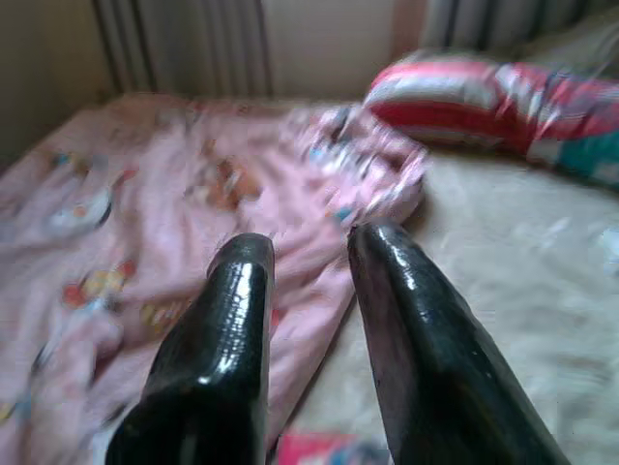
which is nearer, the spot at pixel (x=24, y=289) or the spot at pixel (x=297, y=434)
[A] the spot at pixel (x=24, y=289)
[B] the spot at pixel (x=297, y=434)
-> B
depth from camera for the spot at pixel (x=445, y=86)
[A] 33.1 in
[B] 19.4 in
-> A
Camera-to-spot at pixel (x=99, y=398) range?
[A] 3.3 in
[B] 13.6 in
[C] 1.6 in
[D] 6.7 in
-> B
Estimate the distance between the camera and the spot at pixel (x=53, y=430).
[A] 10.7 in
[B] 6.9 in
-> A
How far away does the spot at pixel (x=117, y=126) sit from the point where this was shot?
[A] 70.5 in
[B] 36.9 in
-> B
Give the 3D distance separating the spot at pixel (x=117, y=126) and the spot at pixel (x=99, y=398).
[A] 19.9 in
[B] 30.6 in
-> B
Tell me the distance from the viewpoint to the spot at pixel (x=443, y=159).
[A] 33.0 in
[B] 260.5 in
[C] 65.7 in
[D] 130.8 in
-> A
